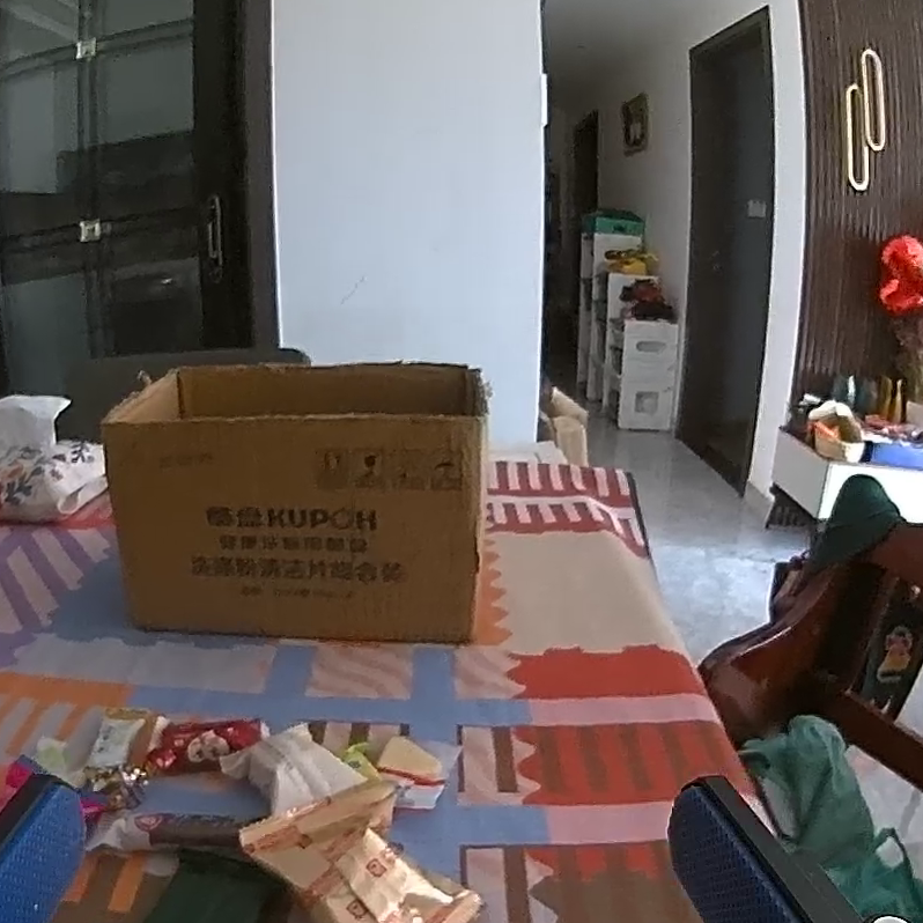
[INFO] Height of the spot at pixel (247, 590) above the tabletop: 35 millimetres.
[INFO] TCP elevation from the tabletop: 159 millimetres.
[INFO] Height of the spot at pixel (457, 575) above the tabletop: 50 millimetres.
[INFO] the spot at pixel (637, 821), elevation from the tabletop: 0 millimetres.
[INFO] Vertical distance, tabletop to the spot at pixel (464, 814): 0 millimetres.
